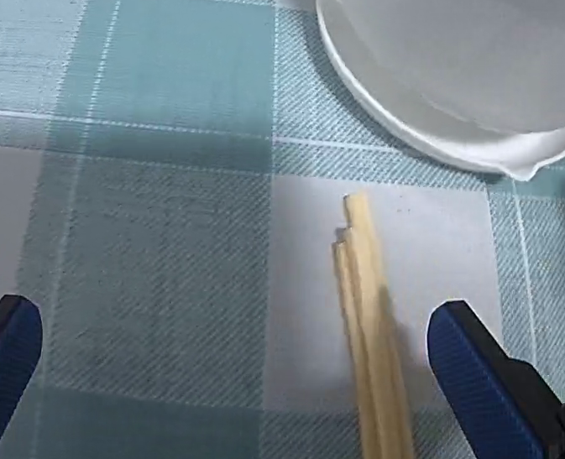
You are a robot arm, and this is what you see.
Along the camera's viewing axis, the checked teal tablecloth at (x=106, y=65) is 160 millimetres out.
Out of pixel (x=8, y=242) and pixel (x=311, y=62), the one further from the camera is pixel (x=311, y=62).
From the lens, pixel (x=123, y=310) is about 136 millimetres away.
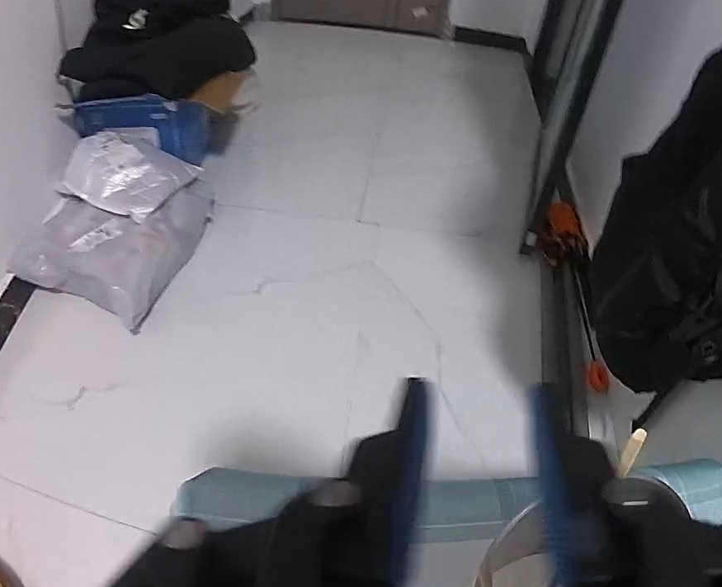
Along the camera's viewing axis, pixel (x=499, y=433) is 833 millimetres out.
Out of pixel (x=648, y=409) and pixel (x=706, y=80), the one further from the camera is pixel (x=648, y=409).
From the lens, pixel (x=343, y=306) is about 1023 millimetres away.
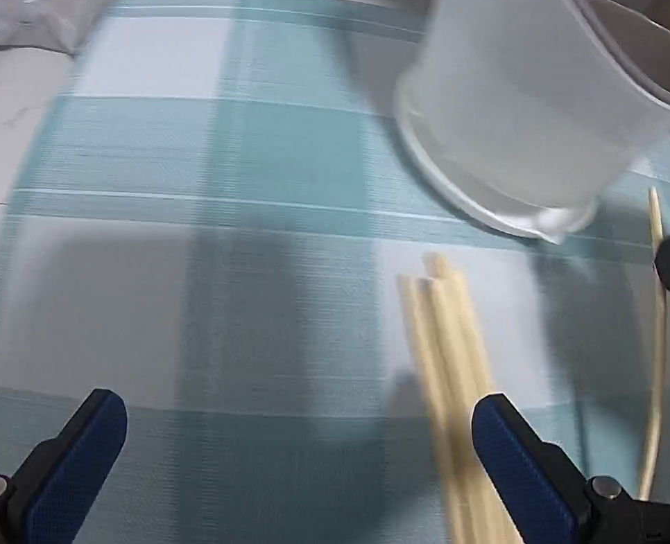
Along the camera's viewing axis, pixel (x=16, y=103) is 641 millimetres out.
Out of the teal checked cloth at (x=227, y=224) and pixel (x=445, y=37), the one further from the camera is the teal checked cloth at (x=227, y=224).
From the lens, the grey utensil holder at (x=539, y=86) is about 109 millimetres away.
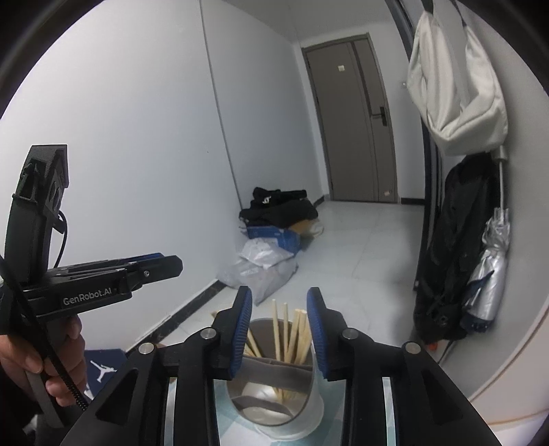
Along the camera's viewing axis, pixel (x=327, y=110) is 2078 millimetres out.
Out of the holder at (x=274, y=405) and pixel (x=388, y=339), the one further from the camera is pixel (x=388, y=339).
From the lens, pixel (x=415, y=220) is about 1679 millimetres away.
